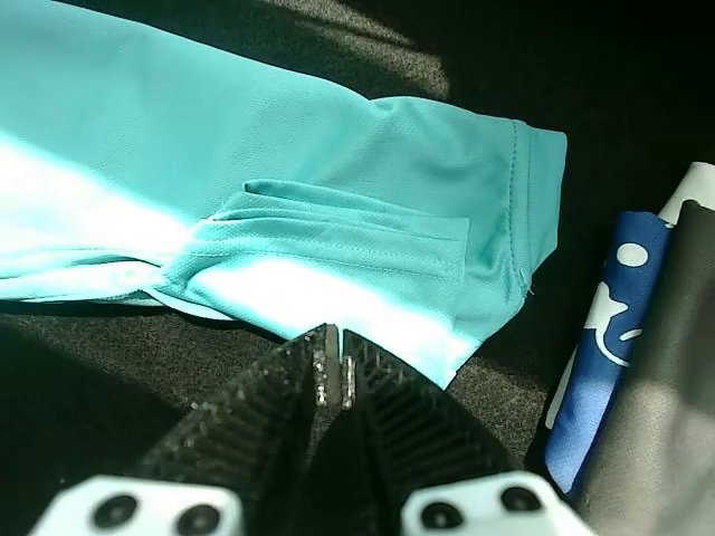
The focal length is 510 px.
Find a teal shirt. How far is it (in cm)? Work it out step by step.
Pixel: (197, 179)
Edges: (239, 317), (288, 72)
Size in pixels = √((288 - 239)² + (317 - 72)²) = 250 px
Actual size ≈ 11.3 cm
Depth = focal length × actual size / size in pixels = 510 × 11.3 / 250 = 23.1 cm
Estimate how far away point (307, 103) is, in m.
0.230
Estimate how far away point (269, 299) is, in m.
0.226
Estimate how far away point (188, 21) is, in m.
0.226
